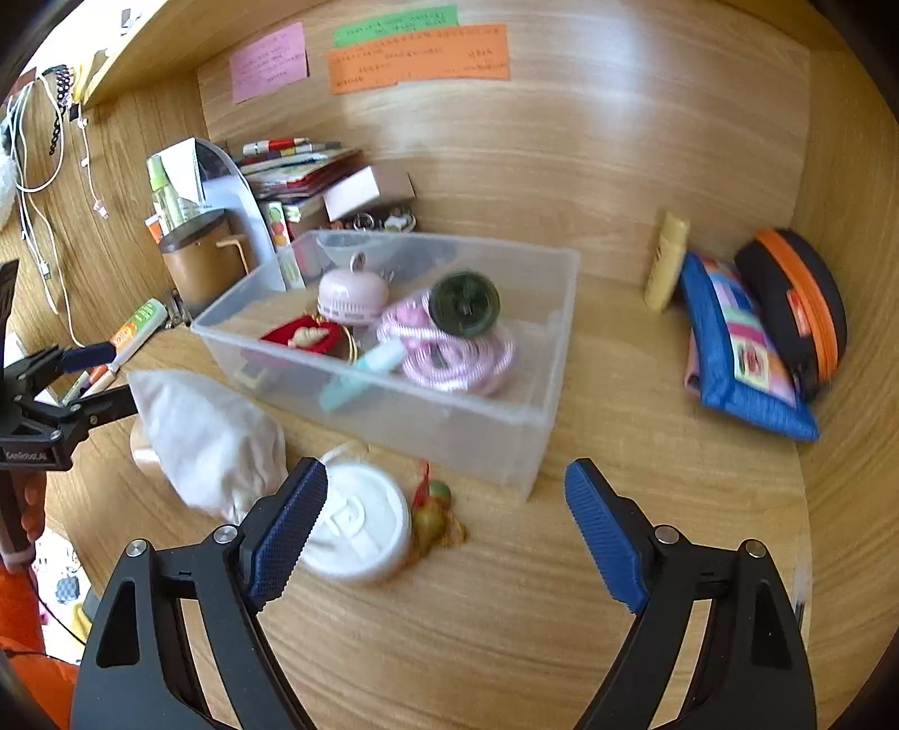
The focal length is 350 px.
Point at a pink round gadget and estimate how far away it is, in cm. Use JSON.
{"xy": [352, 295], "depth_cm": 26.7}
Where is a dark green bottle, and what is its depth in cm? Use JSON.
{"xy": [464, 304], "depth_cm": 19.6}
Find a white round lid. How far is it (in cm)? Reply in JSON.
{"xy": [360, 523], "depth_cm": 15.5}
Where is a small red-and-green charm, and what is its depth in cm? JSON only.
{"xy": [430, 514], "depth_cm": 17.0}
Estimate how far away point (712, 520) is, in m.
0.159
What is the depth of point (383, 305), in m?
0.283
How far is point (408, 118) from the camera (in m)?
0.296
